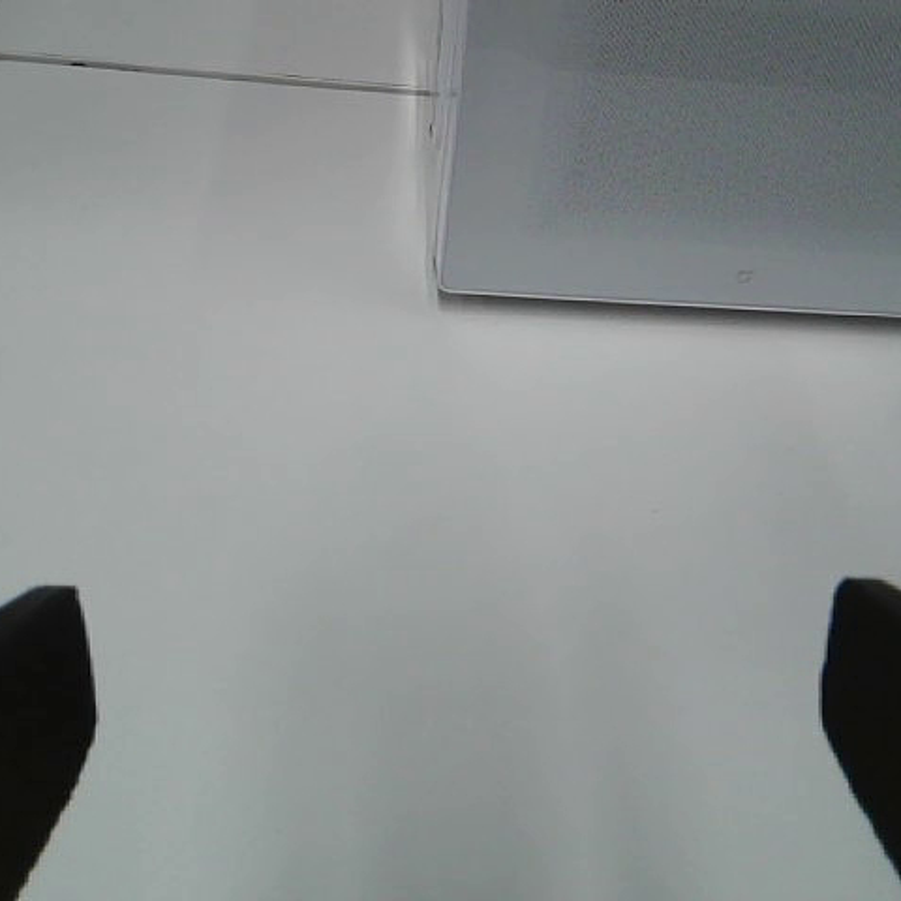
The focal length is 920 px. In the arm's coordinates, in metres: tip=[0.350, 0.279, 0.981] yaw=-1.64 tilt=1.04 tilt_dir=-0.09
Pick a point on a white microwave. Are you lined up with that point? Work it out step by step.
White microwave: pixel (749, 154)
Going straight down, the gripper lands: below the picture
Gap right in the picture ≈ 0.152 m
Gap up in the picture ≈ 0.334 m
Picture right, in the arm's axes = (cos(yaw), sin(yaw)) = (cos(-1.64), sin(-1.64)) = (-0.069, -0.998)
Picture up, in the arm's axes = (-sin(yaw), cos(yaw)) = (0.998, -0.069)
Move = gap right × picture right + gap up × picture up = 0.152 × (-0.069, -0.998) + 0.334 × (0.998, -0.069) = (0.323, -0.175) m
Goal = tip + move = (0.350, 0.279) + (0.323, -0.175) = (0.673, 0.104) m
Length of the move = √(0.323² + (-0.175)²) = 0.367 m
Lined up (within 0.02 m)? 0.367 ≥ 0.02, so no
